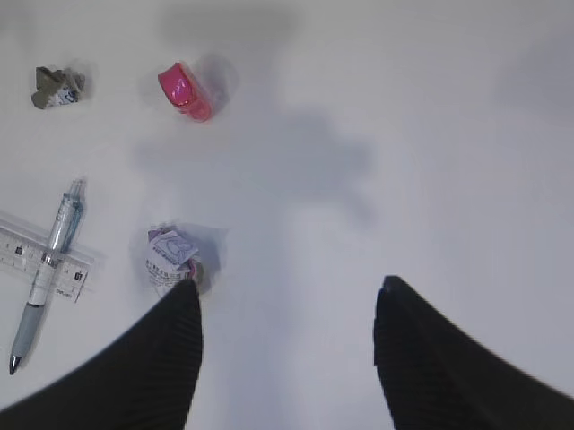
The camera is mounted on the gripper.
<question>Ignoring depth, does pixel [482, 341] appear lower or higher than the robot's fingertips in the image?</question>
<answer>Lower</answer>
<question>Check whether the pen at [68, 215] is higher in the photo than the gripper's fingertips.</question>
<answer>Yes</answer>
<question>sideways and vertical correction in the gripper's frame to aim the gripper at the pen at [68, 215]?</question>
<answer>Left by 15.5 cm and down by 7.4 cm</answer>
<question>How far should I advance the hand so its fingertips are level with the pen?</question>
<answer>19.6 cm</answer>
